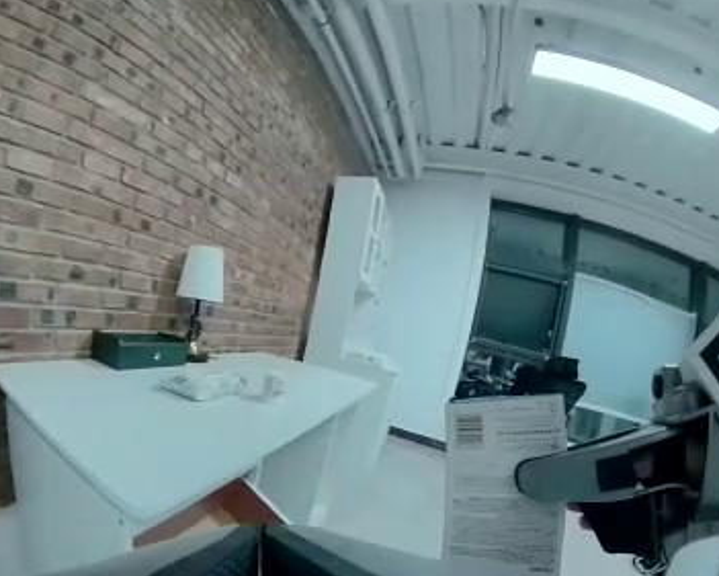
So is the spot at pixel (384, 310) further from the camera than 6 feet, would you say? Answer: Yes.
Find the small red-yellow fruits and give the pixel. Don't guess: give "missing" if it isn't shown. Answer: missing
Who is nearer to the camera, the spot at pixel (406, 472) or the spot at pixel (101, 285)? Answer: spot at pixel (101, 285)
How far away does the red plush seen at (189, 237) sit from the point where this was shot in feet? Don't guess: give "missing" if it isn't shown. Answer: missing
Based on this photo, what's the distance between the desk seen at (136, 419) and the spot at pixel (392, 298) in feet? Don't guess: give "missing" if it isn't shown. Answer: 10.4
